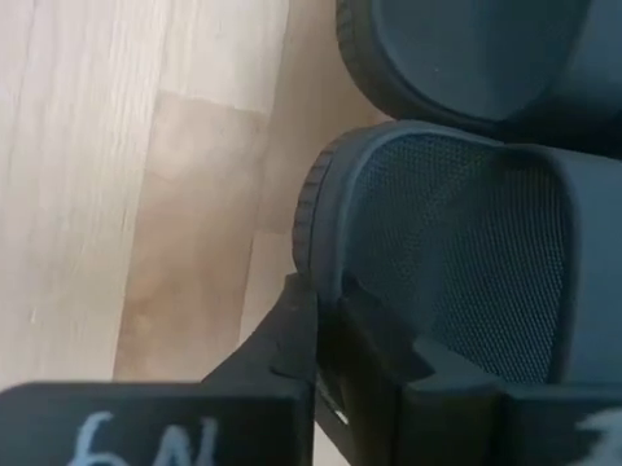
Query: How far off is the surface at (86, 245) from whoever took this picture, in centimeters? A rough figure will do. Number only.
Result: 15
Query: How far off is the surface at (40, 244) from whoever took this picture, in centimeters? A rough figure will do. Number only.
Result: 14
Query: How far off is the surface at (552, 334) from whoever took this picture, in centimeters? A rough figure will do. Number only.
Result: 10
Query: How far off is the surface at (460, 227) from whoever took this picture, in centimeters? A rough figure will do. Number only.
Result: 11
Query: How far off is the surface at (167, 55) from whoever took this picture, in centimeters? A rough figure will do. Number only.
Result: 15
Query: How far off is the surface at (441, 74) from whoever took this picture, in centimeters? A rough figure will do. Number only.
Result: 11
